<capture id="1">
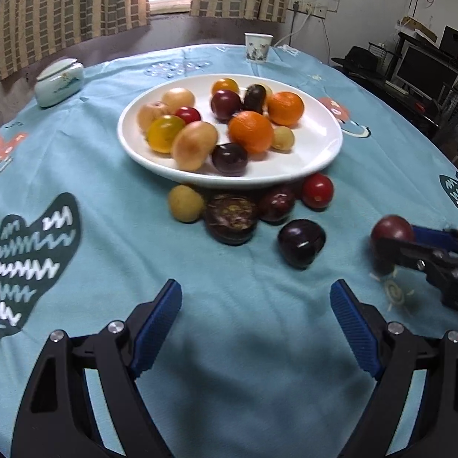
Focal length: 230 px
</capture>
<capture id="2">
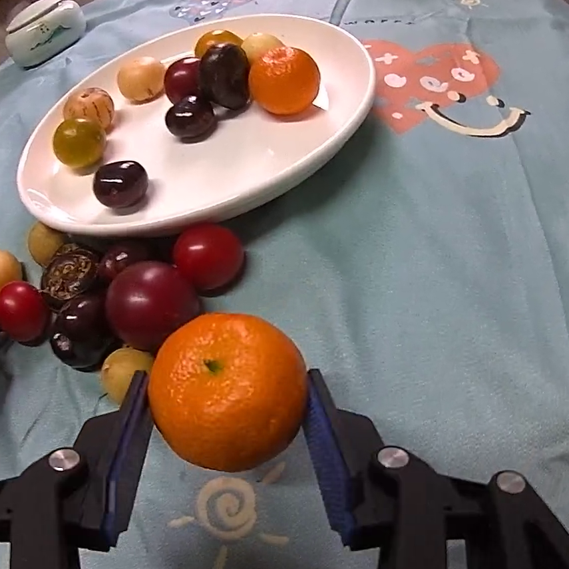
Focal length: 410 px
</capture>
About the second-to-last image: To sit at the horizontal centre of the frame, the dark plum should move left.
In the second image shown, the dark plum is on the left.
